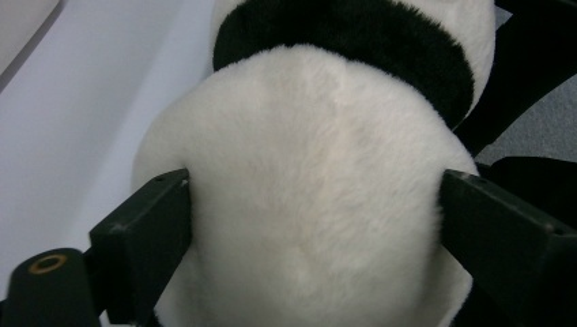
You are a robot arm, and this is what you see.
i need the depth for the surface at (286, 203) It's 0.077 m away.
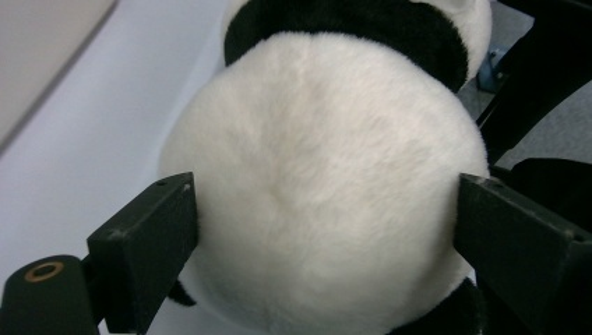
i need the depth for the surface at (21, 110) It's 0.198 m away.
